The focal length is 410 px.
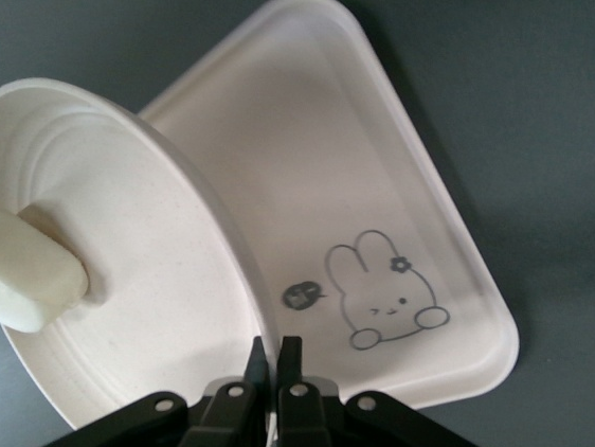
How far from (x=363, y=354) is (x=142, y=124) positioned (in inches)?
6.88

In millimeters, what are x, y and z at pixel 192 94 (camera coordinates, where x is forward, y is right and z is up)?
(237, -61, 75)

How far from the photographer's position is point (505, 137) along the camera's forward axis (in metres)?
0.185

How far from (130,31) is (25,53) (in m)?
0.095

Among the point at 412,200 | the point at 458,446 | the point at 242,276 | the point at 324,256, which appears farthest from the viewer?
the point at 324,256

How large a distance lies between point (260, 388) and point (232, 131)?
148 millimetres

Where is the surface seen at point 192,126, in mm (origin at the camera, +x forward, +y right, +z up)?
(242, -62, 57)

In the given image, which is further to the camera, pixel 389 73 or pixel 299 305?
pixel 299 305

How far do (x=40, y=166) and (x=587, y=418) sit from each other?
0.300 metres

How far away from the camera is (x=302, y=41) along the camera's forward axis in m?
0.205

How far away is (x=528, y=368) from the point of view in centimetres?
20.8

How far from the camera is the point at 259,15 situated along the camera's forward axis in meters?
0.206

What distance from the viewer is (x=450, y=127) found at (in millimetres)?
193

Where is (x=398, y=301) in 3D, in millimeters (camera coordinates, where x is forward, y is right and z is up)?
(223, 55, -42)

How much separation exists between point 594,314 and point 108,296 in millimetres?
241

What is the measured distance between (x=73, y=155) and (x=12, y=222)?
0.167ft

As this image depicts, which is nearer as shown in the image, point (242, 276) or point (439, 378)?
point (242, 276)

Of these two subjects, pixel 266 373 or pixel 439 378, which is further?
pixel 439 378

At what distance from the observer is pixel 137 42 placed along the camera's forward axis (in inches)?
9.65

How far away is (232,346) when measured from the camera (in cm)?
19.0

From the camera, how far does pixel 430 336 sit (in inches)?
8.71

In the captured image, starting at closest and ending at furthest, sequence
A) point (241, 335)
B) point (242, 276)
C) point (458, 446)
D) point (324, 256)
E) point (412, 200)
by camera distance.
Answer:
point (458, 446) → point (242, 276) → point (241, 335) → point (412, 200) → point (324, 256)

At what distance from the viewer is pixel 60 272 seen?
20.4 centimetres
